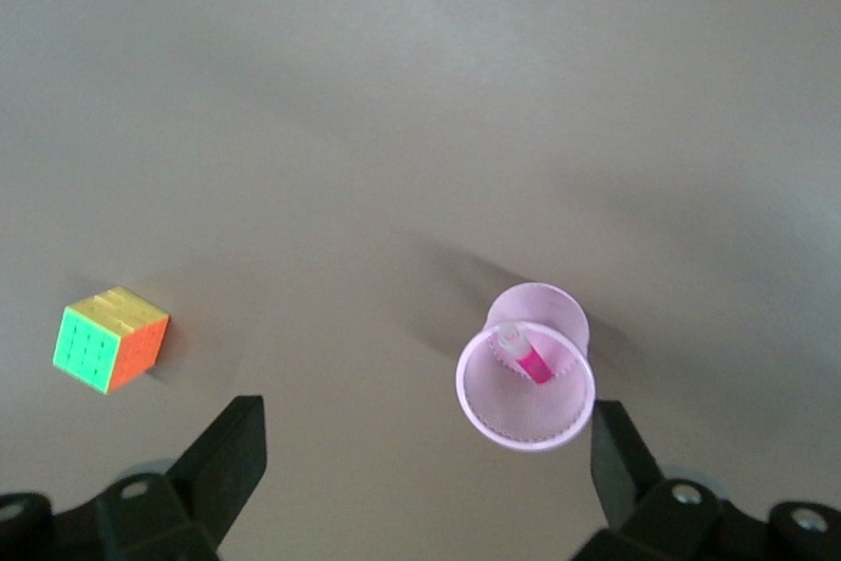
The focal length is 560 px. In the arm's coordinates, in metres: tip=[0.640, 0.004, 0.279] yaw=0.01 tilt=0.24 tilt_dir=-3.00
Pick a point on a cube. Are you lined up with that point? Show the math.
Cube: at (109, 339)
Spot straight below the gripper: (535, 259)
Offset right in the picture ≈ -0.354 m
Offset up in the picture ≈ -0.067 m
Picture right, in the arm's axes = (cos(yaw), sin(yaw)) = (cos(0.01), sin(0.01)) = (1.000, 0.010)
Picture up, in the arm's axes = (-sin(yaw), cos(yaw)) = (-0.010, 1.000)
Move = offset right × picture right + offset up × picture up = -0.354 × (1.000, 0.010) + (-0.067) × (-0.010, 1.000) = (-0.353, -0.071) m
New position = tip + move = (0.640, 0.004) + (-0.353, -0.071) = (0.287, -0.067) m
Length of the move = √((-0.353)² + (-0.071)²) = 0.360 m
Lined up (within 0.02 m)? 0.360 ≥ 0.02, so no
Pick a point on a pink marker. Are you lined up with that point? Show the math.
Pink marker: at (511, 339)
Spot straight below the gripper: (535, 259)
Offset right in the picture ≈ -0.002 m
Offset up in the picture ≈ -0.031 m
Picture right, in the arm's axes = (cos(yaw), sin(yaw)) = (cos(0.01), sin(0.01)) = (1.000, 0.010)
Picture up, in the arm's axes = (-sin(yaw), cos(yaw)) = (-0.010, 1.000)
Move = offset right × picture right + offset up × picture up = -0.002 × (1.000, 0.010) + (-0.031) × (-0.010, 1.000) = (-0.002, -0.031) m
New position = tip + move = (0.640, 0.004) + (-0.002, -0.031) = (0.638, -0.027) m
Length of the move = √((-0.002)² + (-0.031)²) = 0.031 m
Lined up (within 0.02 m)? 0.031 ≥ 0.02, so no
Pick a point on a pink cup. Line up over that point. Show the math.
Pink cup: at (521, 413)
Spot straight below the gripper: (535, 259)
Offset right in the picture ≈ -0.004 m
Offset up in the picture ≈ -0.105 m
Picture right, in the arm's axes = (cos(yaw), sin(yaw)) = (cos(0.01), sin(0.01)) = (1.000, 0.010)
Picture up, in the arm's axes = (-sin(yaw), cos(yaw)) = (-0.010, 1.000)
Move = offset right × picture right + offset up × picture up = -0.004 × (1.000, 0.010) + (-0.105) × (-0.010, 1.000) = (-0.003, -0.105) m
New position = tip + move = (0.640, 0.004) + (-0.003, -0.105) = (0.637, -0.101) m
Length of the move = √((-0.003)² + (-0.105)²) = 0.105 m
Lined up already (within 0.02 m)? 0.105 ≥ 0.02, so no
